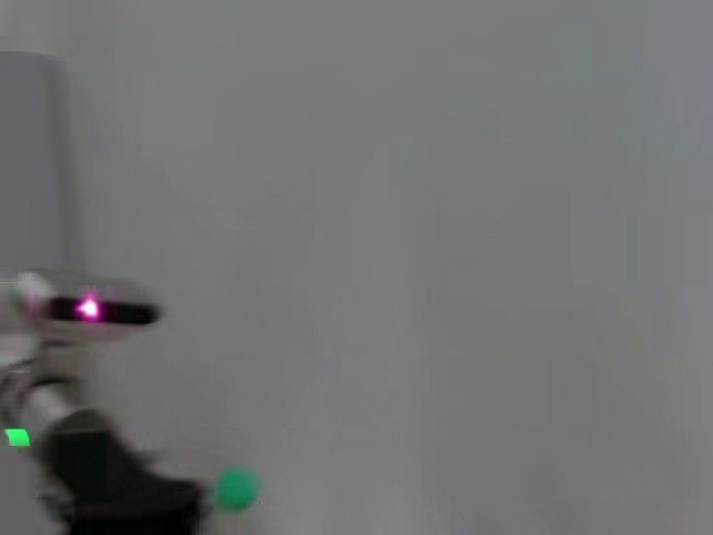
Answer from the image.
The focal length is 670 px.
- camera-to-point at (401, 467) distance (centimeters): 66.3
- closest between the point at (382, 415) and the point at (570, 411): point at (570, 411)
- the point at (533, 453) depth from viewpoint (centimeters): 56.6
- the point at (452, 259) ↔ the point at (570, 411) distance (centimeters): 16.3
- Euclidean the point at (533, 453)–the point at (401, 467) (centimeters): 14.8
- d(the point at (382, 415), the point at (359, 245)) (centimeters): 17.1
